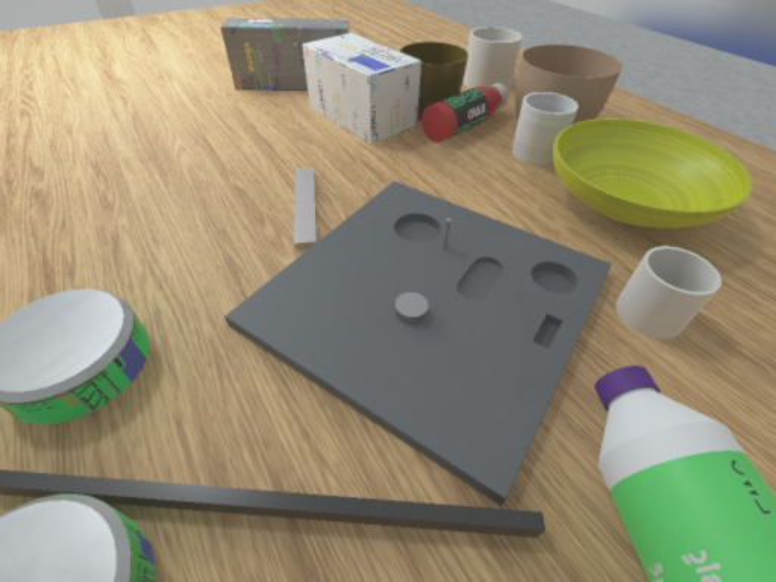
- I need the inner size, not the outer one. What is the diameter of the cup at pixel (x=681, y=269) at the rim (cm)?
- 4 centimetres
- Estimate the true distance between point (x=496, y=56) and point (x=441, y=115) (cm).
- 18 centimetres
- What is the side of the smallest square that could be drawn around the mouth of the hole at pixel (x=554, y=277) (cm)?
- 4 centimetres
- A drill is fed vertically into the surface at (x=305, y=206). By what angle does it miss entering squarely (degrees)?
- 0 deg
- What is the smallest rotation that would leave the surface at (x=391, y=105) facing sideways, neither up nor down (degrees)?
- 0 deg
